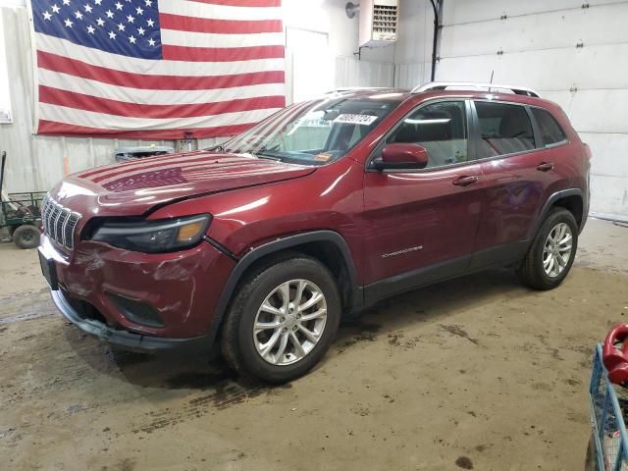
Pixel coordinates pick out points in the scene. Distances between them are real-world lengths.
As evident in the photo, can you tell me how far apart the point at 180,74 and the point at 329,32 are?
10.1 ft

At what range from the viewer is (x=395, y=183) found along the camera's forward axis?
2834mm

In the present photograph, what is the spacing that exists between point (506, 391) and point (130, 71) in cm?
576

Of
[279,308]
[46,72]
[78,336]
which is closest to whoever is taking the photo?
[279,308]

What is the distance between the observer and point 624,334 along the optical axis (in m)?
1.74

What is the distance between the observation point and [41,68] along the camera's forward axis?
5.57 meters

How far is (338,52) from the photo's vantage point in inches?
340

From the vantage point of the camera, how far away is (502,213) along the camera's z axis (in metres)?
3.45

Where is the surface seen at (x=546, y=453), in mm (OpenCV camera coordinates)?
(1047, 985, 2166)

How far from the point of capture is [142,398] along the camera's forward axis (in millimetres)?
2500

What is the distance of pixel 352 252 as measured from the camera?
2.71 m

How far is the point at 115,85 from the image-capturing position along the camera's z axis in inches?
241

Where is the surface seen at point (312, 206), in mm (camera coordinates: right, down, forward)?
(-8, -151, 2502)

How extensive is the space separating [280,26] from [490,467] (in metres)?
6.83

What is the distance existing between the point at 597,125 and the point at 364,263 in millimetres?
6409

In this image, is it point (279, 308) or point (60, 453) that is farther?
point (279, 308)

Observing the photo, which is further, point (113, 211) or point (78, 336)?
point (78, 336)

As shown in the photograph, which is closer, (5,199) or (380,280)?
(380,280)

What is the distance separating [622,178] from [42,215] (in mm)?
7759

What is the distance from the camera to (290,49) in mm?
7805

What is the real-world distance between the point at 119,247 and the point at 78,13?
4784 millimetres

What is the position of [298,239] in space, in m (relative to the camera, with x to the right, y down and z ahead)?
(-0.08, 0.02, 2.47)

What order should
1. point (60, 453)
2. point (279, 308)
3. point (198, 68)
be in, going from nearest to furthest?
point (60, 453) → point (279, 308) → point (198, 68)
